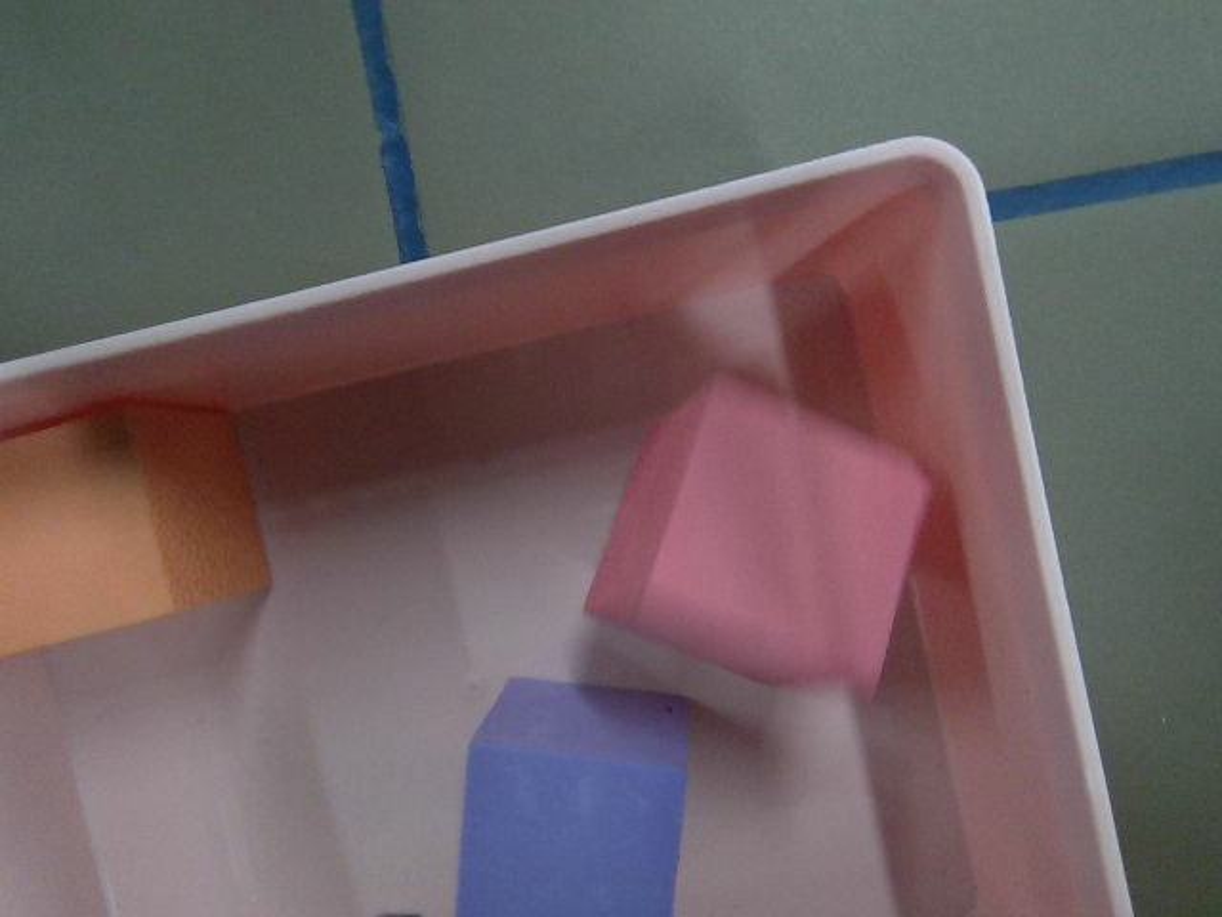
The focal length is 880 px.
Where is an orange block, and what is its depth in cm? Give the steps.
Position in the image: (128, 524)
Edges: (86, 416), (138, 622)
Apparent span = sqrt((138 - 86)**2 + (622 - 416)**2) = 212 px
Real span ~ 6.0 cm
Depth = focal length * real span / apparent span = 880 * 6.0 / 212 = 24.9 cm
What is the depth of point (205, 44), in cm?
30.6
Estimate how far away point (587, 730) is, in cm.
26.3
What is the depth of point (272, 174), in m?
0.306
